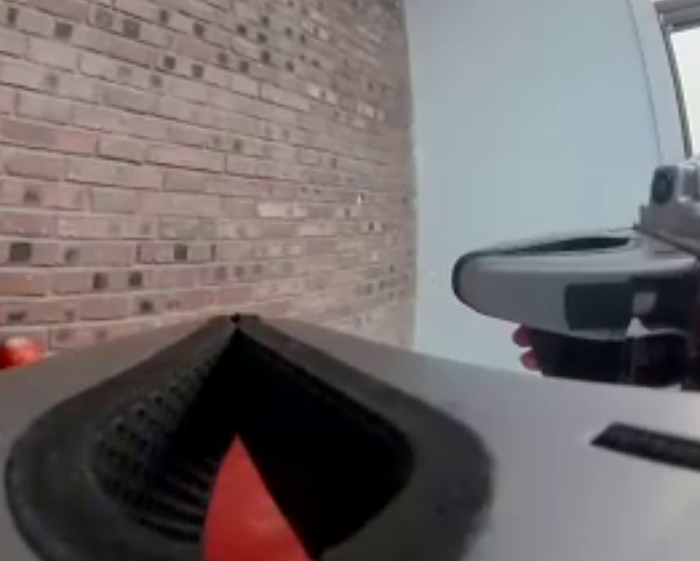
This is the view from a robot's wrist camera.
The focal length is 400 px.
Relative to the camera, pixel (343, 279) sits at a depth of 151.4cm.
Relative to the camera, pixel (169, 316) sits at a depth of 92.7cm.
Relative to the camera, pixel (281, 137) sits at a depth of 115.7cm.
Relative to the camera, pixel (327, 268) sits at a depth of 142.8cm.
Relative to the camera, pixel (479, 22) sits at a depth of 166.6cm.
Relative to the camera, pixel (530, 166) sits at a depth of 171.7cm.
